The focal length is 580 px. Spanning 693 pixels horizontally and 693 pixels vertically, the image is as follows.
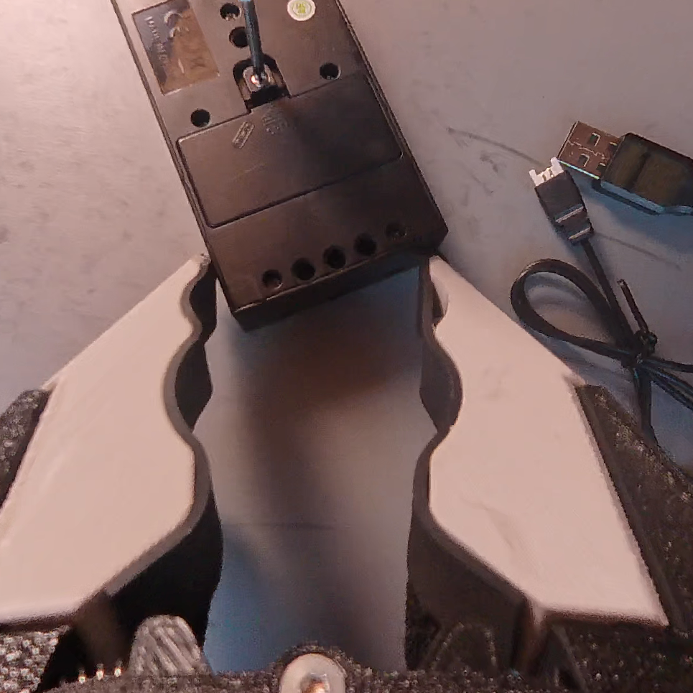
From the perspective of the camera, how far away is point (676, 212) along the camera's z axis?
6.39 inches

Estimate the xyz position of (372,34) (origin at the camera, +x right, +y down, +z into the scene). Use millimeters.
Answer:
(8, -97, 174)

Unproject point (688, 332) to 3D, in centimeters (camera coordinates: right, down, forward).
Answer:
(9.5, -0.5, 16.4)

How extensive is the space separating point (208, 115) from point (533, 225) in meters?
0.095

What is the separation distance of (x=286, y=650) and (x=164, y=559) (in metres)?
0.094

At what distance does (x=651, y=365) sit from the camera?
0.495 feet

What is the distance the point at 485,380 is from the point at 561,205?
0.085m

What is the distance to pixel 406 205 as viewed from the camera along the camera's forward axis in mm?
142

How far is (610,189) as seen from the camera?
164mm

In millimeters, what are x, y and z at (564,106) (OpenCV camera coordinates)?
(65, -73, 173)

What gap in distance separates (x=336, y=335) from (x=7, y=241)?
0.318ft

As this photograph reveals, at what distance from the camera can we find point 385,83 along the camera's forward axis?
0.564 ft

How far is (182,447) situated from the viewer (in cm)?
8.2

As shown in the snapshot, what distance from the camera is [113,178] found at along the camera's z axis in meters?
0.164

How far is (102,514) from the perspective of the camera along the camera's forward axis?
2.85 inches

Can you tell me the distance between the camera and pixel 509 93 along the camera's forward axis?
17.3 centimetres
